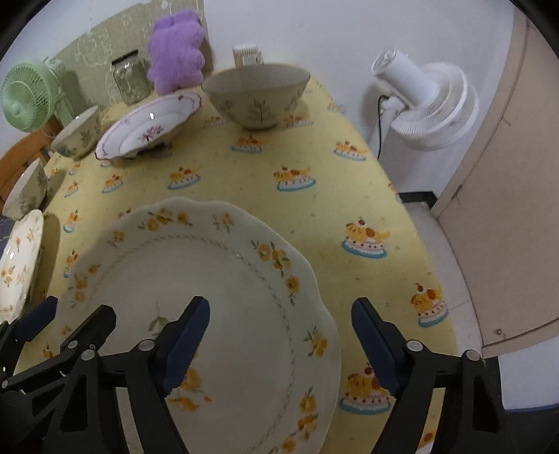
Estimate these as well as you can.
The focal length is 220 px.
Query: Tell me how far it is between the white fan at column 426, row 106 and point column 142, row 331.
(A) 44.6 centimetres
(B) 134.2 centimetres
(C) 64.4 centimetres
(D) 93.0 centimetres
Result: (C)
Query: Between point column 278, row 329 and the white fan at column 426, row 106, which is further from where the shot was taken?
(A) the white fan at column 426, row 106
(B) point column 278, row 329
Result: (A)
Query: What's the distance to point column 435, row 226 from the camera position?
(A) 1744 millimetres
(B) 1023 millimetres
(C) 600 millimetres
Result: (B)
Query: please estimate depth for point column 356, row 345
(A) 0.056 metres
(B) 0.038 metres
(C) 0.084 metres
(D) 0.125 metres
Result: (D)
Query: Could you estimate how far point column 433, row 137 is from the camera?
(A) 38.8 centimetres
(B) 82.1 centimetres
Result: (A)
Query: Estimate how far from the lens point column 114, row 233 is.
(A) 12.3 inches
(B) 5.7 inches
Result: (B)
